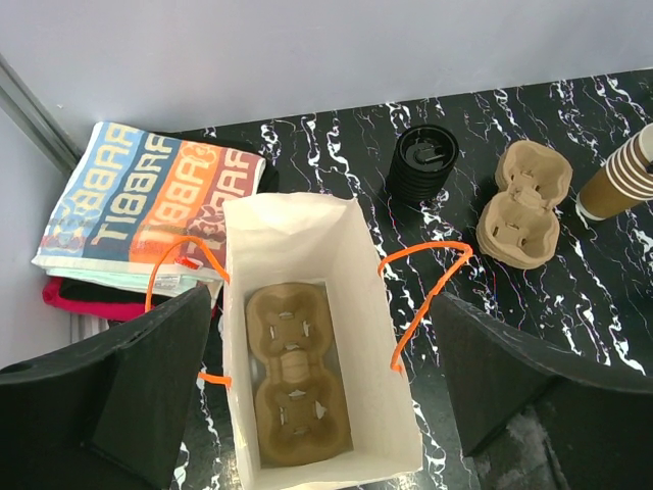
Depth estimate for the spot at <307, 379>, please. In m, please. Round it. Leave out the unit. 0.50
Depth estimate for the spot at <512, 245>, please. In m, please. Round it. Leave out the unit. 0.56
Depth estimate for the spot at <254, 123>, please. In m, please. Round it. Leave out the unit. 0.68
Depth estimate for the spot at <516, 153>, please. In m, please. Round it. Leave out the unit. 0.63
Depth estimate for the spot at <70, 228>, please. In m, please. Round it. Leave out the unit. 0.52
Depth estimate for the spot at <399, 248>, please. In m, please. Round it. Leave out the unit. 0.61
